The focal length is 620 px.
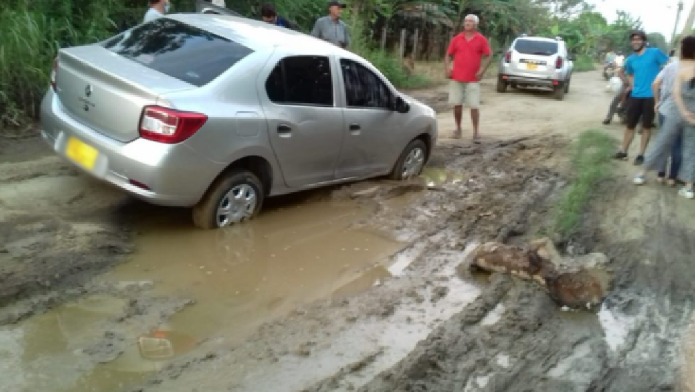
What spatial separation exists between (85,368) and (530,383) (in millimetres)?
2366

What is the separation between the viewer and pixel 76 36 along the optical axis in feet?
27.0

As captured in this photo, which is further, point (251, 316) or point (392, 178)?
point (392, 178)

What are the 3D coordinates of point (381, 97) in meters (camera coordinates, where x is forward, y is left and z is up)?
(6.52, -0.35, 1.03)

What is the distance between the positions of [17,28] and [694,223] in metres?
7.85

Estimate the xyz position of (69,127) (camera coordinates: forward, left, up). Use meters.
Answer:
(4.82, 2.15, 0.53)

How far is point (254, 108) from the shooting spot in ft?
16.3

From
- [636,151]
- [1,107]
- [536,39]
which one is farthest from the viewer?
[536,39]

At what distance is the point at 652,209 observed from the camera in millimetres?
6598

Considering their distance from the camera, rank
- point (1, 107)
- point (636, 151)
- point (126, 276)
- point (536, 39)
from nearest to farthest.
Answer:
point (126, 276), point (1, 107), point (636, 151), point (536, 39)

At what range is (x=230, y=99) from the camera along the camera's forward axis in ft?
15.7

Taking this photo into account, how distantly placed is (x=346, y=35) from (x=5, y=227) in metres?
6.72

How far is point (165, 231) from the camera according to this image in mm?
5059

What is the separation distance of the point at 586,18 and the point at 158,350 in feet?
181

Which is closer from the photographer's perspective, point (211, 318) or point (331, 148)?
point (211, 318)

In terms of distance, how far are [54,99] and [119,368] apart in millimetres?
2826

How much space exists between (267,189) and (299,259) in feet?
2.63

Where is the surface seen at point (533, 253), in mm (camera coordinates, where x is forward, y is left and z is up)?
(4832, -1440, -444)

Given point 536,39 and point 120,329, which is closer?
point 120,329

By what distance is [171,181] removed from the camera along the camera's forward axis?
449 cm

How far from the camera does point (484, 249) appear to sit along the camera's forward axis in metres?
5.04

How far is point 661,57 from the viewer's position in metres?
8.14

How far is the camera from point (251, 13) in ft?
39.8
